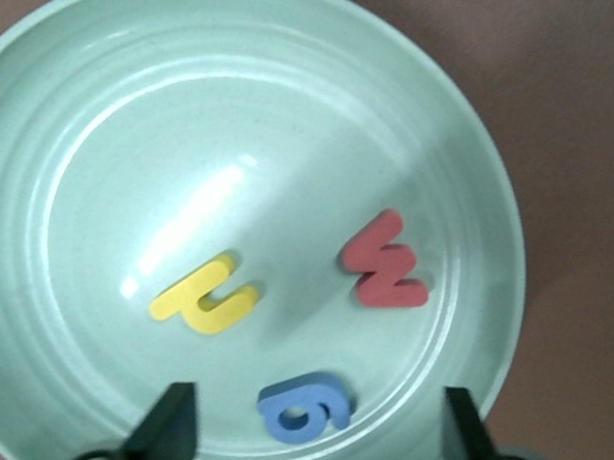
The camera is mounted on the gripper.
Hey, how wide's the blue foam g-like letter at column 307, row 407 (millimetres)? Digits only.
25
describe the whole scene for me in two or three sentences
a shiny, pale green round plate sits on a plain brown surface and fills most of the view. on it are a yellow, a red and a blue letter-shaped piece, spread apart from each other. two dark gripper tips poke in at the bottom of the picture.
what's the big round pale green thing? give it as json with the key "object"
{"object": "plate"}
From this vantage point, how far off is the blue foam g-like letter at column 307, row 407 (millimetres)? Digits only.
204
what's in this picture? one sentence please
a pale green plate on a brown surface with three colorful letter-shaped pieces on it, seen from above with a gripper's dark tips at the bottom edge.
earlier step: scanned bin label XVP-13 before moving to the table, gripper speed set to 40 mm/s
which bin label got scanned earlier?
the bin label scanned earlier was XVP-13.
how long the blue foam g-like letter at column 307, row 407 in real life
Give it in millimetres. Digits only.
35
